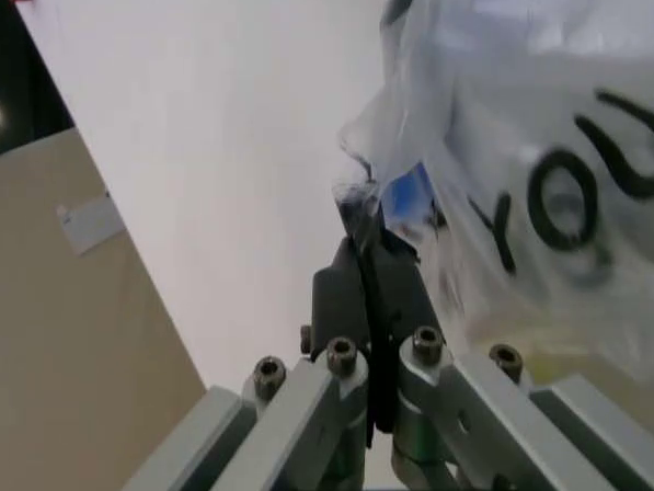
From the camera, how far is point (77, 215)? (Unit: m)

It's about 1.845 m away.

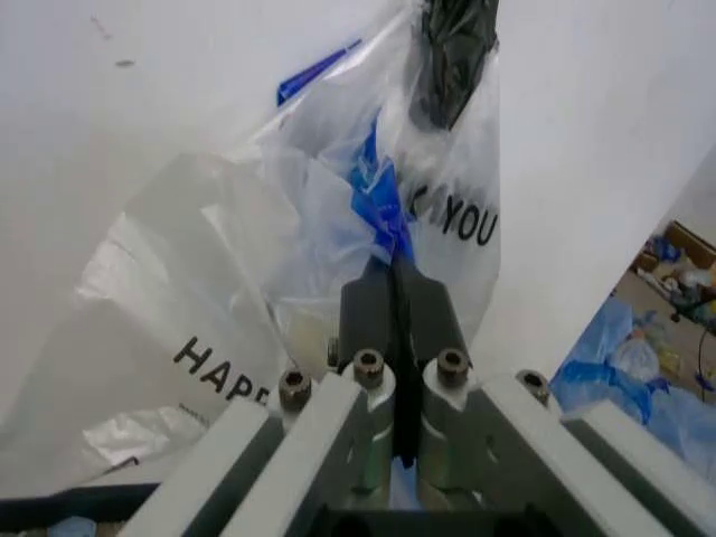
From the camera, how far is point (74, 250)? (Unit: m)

It's about 0.307 m away.

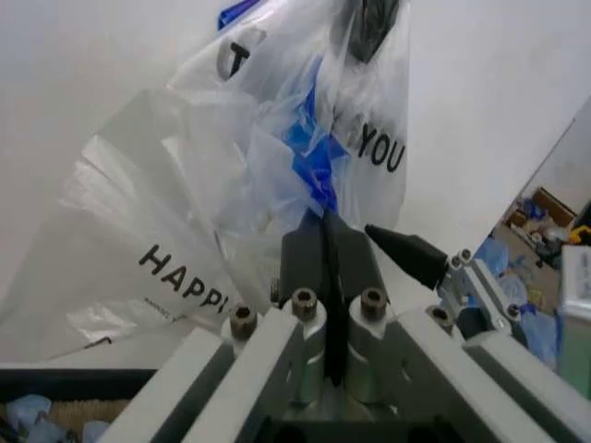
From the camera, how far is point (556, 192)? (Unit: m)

It's about 3.474 m away.

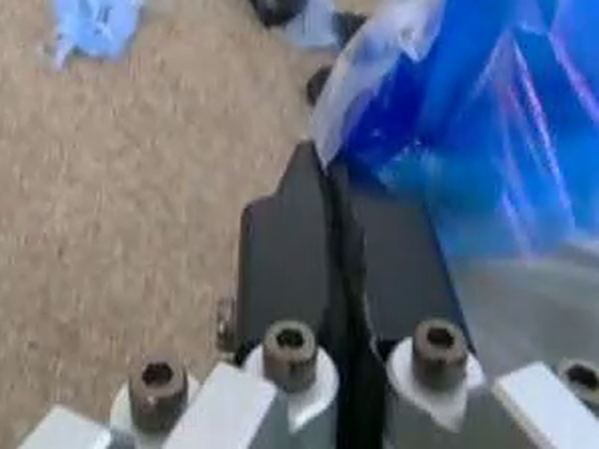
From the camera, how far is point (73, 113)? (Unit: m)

It's about 0.337 m away.

